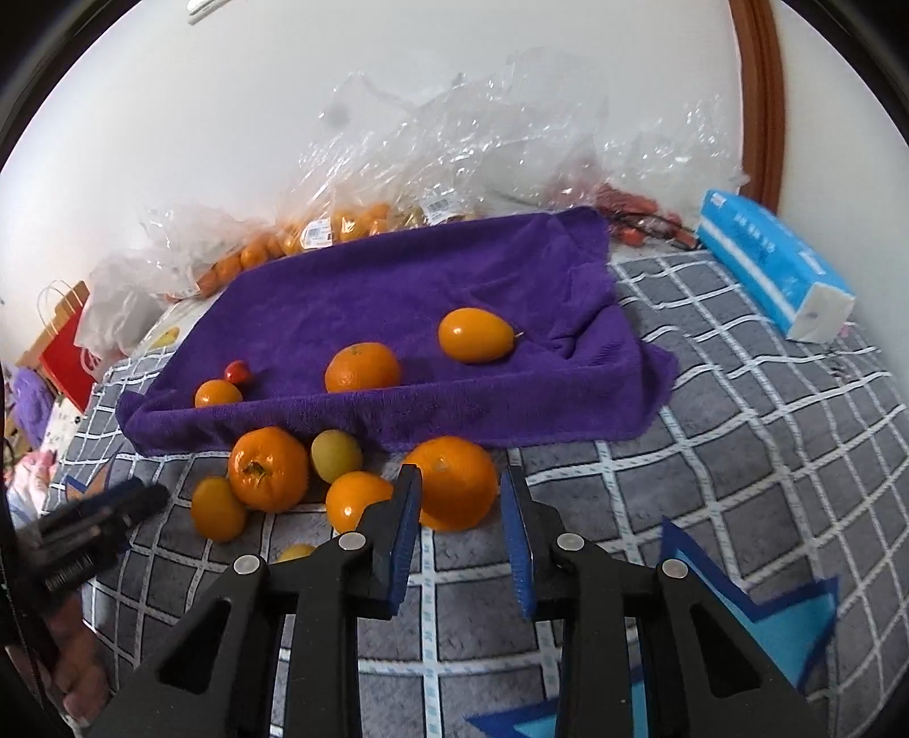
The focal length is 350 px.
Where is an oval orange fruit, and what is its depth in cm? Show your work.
Pixel: (476, 335)
Edges: (438, 336), (517, 336)
Size in pixels = 517 - 438 = 79 px
Actual size ~ 4.4 cm
Distance = focal length * actual size / size in pixels = 350 * 4.4 / 79 = 19.5 cm
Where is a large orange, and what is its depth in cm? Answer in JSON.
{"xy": [455, 500], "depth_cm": 12.7}
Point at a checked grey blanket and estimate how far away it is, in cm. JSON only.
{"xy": [739, 455], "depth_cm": 12.5}
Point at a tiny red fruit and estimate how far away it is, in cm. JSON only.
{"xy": [237, 372], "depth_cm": 20.7}
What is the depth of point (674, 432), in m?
0.151
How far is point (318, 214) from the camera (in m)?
0.382
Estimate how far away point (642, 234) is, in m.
0.293
